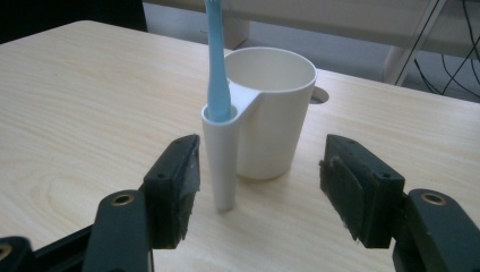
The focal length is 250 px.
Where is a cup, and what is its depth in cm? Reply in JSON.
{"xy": [250, 142], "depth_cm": 18.9}
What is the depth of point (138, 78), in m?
0.36
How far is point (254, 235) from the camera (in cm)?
18.9
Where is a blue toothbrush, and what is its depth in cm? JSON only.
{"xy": [219, 101], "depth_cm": 12.9}
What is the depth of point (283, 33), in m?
2.07
